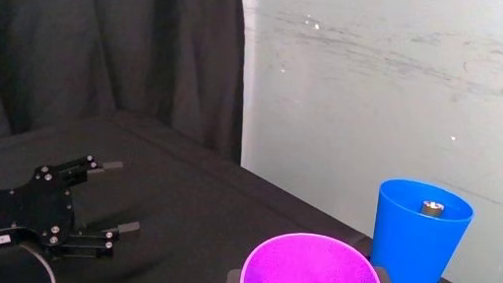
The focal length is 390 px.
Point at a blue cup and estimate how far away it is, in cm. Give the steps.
Pixel: (414, 243)
Edges: (376, 221), (448, 260)
Size in pixels = sqrt((448 - 376)^2 + (260 - 221)^2) = 82 px
True size: about 5.2 cm
Depth = focal length * true size / size in pixels = 390 * 5.2 / 82 = 24.7 cm
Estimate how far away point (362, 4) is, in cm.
71.0
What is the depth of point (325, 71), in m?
0.816
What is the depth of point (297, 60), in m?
0.856
